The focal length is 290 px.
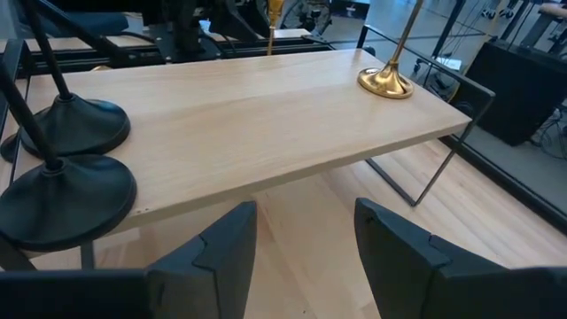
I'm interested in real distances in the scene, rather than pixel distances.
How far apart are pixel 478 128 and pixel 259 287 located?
106.45 inches

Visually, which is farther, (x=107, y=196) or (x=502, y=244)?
(x=502, y=244)

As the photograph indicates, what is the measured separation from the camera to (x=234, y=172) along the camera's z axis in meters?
0.212

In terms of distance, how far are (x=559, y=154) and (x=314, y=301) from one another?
2.886 m

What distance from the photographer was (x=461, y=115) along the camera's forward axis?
31.6 cm

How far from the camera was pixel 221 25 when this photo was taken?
455 millimetres

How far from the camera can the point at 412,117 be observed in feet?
1.000

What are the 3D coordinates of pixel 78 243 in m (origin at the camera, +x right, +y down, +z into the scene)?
(-0.106, 0.043, 0.149)

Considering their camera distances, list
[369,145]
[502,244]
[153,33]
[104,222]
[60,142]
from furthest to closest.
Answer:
1. [153,33]
2. [502,244]
3. [369,145]
4. [60,142]
5. [104,222]

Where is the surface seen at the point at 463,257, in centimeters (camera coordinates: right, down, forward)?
(4.1, 2.2, 6.4)

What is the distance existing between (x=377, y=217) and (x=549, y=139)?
10.501 feet

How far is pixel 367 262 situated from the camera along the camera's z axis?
94mm

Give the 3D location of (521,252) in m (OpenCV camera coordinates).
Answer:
(0.312, 0.118, 0.370)

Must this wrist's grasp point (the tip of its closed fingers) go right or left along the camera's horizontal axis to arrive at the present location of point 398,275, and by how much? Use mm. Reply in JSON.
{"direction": "right", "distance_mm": 20}

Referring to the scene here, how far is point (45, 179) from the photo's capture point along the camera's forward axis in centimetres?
15.6

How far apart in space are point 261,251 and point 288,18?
9.121 ft

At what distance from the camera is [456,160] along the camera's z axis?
19.73 inches

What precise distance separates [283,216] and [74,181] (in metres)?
0.245

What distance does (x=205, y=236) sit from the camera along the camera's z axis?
7.2cm

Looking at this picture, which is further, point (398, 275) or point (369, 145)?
point (369, 145)

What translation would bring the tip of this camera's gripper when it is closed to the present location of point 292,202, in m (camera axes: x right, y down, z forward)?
(0.005, 0.037, 0.277)

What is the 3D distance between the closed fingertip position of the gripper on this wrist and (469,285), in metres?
0.062

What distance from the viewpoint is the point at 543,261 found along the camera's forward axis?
0.361m

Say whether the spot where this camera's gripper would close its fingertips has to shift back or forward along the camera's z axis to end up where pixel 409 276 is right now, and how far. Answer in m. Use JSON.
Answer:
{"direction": "back", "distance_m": 0.039}

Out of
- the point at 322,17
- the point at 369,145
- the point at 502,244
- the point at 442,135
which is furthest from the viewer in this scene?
the point at 322,17

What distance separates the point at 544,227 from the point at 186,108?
1.653 feet

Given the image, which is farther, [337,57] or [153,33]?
[153,33]
